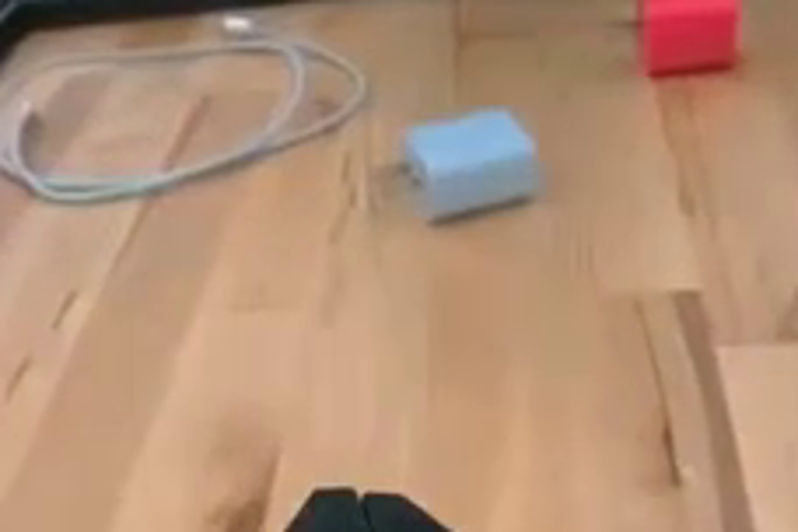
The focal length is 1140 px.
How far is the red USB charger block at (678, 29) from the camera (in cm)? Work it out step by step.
Actual size ~ 4.3 cm
Opposite edges: (638, 29), (736, 29)
Size in the image = 736 - 638 = 98 px
Distance = focal length * actual size / size in the image = 1140 * 4.3 / 98 = 50.0 cm
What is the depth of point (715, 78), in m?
0.51
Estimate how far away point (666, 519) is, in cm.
30.7
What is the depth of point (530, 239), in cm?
43.0
